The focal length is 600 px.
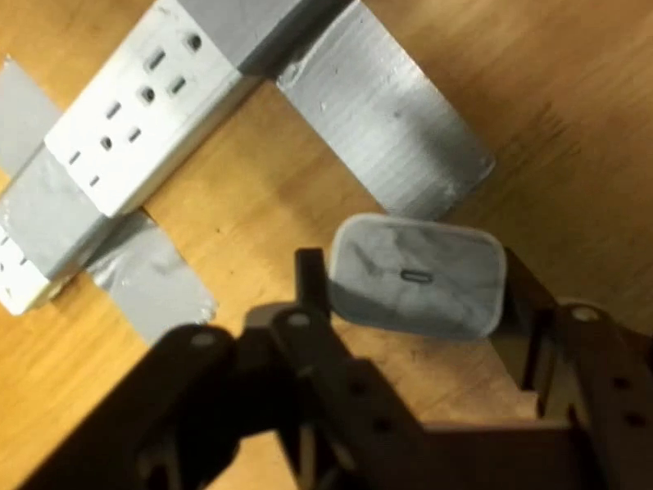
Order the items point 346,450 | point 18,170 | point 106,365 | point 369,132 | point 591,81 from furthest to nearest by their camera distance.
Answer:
1. point 106,365
2. point 18,170
3. point 369,132
4. point 591,81
5. point 346,450

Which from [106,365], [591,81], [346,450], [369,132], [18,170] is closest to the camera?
[346,450]

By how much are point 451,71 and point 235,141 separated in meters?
0.10

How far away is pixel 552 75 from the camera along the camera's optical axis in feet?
0.74

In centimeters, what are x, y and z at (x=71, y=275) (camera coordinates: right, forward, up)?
(-12.5, 29.5, -1.5)

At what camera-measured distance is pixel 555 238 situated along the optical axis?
0.24 m

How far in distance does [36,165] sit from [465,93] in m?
0.19

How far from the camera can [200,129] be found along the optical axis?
0.25 metres

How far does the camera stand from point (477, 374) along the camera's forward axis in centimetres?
26.3

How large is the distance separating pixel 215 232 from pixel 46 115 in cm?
10.2

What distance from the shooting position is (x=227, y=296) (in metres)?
0.29

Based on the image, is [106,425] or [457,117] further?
[457,117]

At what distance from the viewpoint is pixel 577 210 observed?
9.26 inches

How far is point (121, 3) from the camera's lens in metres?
0.27

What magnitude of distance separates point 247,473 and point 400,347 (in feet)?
0.36

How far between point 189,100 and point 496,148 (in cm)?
12.2

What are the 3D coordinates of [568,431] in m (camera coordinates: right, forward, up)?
(0.037, 0.092, -0.029)

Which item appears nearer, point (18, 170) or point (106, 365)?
point (18, 170)

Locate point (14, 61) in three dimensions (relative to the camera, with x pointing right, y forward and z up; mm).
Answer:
(-150, 289, 88)

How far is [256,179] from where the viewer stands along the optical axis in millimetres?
269

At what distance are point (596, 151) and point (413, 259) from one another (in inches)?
4.58

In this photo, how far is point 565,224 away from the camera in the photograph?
238mm

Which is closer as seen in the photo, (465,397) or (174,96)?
(174,96)
